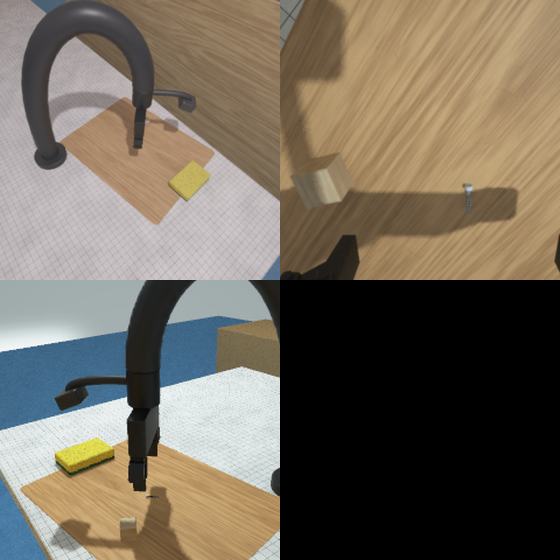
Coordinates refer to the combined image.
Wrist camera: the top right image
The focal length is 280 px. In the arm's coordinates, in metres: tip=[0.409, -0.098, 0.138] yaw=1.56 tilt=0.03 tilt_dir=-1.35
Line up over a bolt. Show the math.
Bolt: pixel (468, 190)
Spot straight below the gripper: (455, 187)
Gap right in the image: about 0.009 m
Gap up in the image: about 0.001 m
Image right, in the arm's axes = (cos(yaw), sin(yaw)) = (cos(1.56), sin(1.56)) = (0.011, 1.000)
Image up, in the arm's axes = (-sin(yaw), cos(yaw)) = (-1.000, 0.011)
Move = gap right * image right + gap up * image up = 0.009 * (0.011, 1.000) + 0.001 * (-1.000, 0.011) = (-0.001, 0.009) m
Goal = tip + move = (0.409, -0.098) + (-0.001, 0.009) = (0.408, -0.089) m
Distance to move = sqrt((-0.001)^2 + 0.009^2) = 0.009 m
Lined up before moving (within 0.02 m)? 0.009 < 0.02, so yes
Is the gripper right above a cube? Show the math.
Cube: pixel (322, 181)
Spot straight below the gripper: (455, 187)
Gap right in the image: about -0.083 m
Gap up in the image: about 0.018 m
Image right, in the arm's axes = (cos(yaw), sin(yaw)) = (cos(1.56), sin(1.56)) = (0.011, 1.000)
Image up, in the arm's axes = (-sin(yaw), cos(yaw)) = (-1.000, 0.011)
Move = gap right * image right + gap up * image up = -0.083 * (0.011, 1.000) + 0.018 * (-1.000, 0.011) = (-0.019, -0.083) m
Goal = tip + move = (0.409, -0.098) + (-0.019, -0.083) = (0.390, -0.181) m
Distance to move = sqrt((-0.019)^2 + (-0.083)^2) = 0.085 m
Lined up (within 0.02 m)? 0.085 >= 0.02, so no
